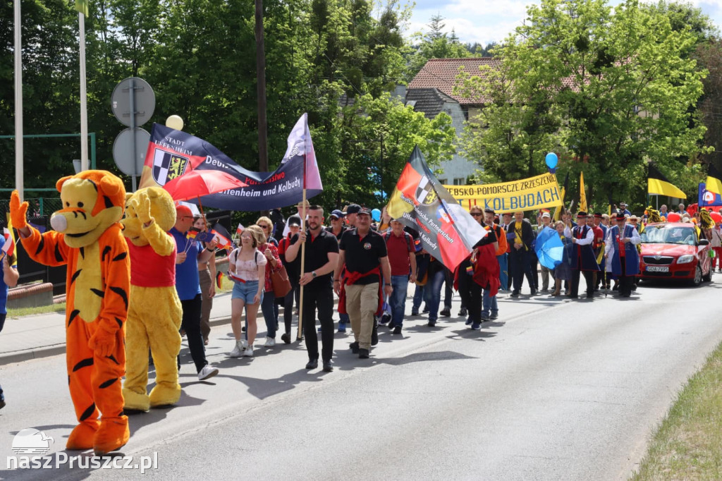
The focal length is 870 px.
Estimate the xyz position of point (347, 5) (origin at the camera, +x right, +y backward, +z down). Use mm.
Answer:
(-691, -43781, -11818)

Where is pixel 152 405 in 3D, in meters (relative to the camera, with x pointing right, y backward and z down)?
(-1.87, -7.80, 1.48)

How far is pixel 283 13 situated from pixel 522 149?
1762 cm

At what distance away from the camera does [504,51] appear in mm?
45344

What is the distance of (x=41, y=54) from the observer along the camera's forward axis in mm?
29062

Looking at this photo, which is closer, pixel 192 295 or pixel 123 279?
pixel 123 279

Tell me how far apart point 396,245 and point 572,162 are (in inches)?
1236

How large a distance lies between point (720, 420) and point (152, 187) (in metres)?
4.99

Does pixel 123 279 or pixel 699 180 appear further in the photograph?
pixel 699 180

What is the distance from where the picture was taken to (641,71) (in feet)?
141

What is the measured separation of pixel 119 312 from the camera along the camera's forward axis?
6.35 metres

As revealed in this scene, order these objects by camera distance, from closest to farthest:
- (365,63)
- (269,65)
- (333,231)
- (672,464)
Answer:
(672,464) < (333,231) < (269,65) < (365,63)

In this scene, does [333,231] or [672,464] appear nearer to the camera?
[672,464]

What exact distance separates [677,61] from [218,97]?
980 inches

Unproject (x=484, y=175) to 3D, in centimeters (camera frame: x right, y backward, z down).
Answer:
(651, -4606, -341)

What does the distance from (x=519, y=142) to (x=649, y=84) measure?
689 cm

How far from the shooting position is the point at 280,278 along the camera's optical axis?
37.5 feet

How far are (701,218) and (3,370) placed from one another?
20638 mm

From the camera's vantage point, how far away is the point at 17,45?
15.3 metres

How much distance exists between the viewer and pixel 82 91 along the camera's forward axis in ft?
52.6

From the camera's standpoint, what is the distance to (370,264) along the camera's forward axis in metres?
10.5

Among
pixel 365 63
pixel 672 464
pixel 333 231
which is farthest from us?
pixel 365 63

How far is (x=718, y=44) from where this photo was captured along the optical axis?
2564 inches
